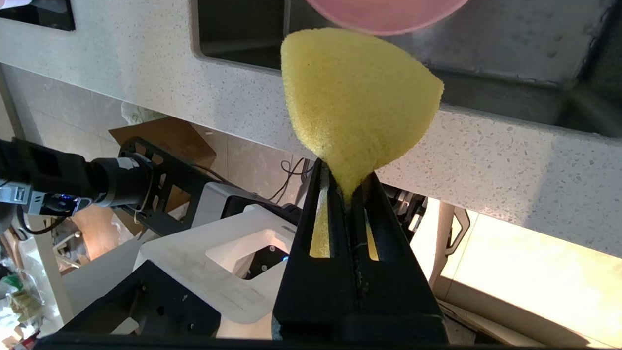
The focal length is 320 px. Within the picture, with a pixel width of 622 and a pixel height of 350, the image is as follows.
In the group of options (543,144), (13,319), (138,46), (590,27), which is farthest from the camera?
(13,319)

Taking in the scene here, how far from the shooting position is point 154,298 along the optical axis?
27.2 centimetres

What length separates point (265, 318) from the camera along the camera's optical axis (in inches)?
10.75

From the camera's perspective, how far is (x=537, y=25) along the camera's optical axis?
42.0cm

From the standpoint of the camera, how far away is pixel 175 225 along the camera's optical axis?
1.900 feet

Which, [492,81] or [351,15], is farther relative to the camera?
[492,81]

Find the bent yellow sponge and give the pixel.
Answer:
(355, 97)

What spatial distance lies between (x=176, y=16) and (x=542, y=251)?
130.2 centimetres

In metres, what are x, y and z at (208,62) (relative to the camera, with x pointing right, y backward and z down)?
(-0.143, -0.445, -0.156)

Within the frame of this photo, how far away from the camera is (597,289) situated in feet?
3.495

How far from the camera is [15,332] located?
4.305 feet

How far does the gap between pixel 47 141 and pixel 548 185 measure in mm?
3214

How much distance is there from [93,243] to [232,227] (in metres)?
2.824

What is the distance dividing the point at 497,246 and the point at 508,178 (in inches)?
40.56

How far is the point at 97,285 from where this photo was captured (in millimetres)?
1372

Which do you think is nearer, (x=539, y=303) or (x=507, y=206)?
(x=507, y=206)

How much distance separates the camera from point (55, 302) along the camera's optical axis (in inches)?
46.30

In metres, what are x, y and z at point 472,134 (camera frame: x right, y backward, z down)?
(0.160, -0.316, -0.040)
